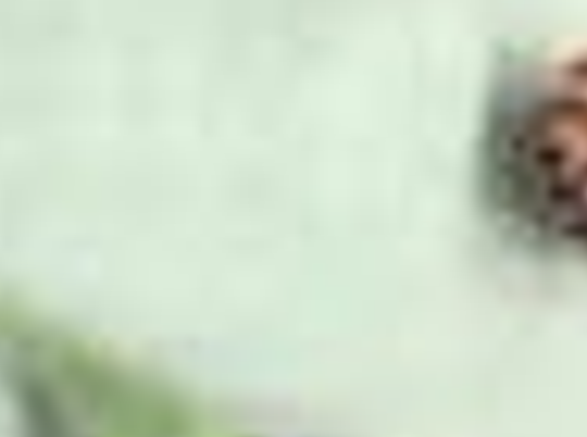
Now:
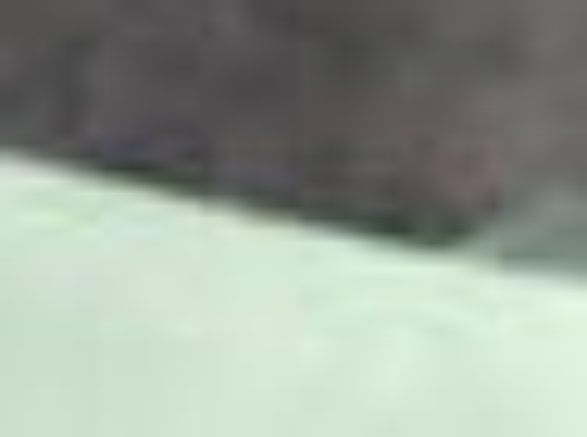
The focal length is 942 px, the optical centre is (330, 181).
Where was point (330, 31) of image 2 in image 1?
out of view
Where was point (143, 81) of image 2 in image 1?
out of view
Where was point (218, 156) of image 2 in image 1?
out of view
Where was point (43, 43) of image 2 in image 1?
out of view
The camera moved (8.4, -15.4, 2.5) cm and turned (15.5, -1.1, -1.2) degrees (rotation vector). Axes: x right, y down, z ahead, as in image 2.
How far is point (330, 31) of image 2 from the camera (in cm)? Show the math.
Match in image 1: out of view, so can't triangulate
Depth by eye ~ 130.3 cm
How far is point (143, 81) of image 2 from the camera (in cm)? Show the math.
Match in image 1: out of view, so can't triangulate
Depth by eye ~ 116.3 cm
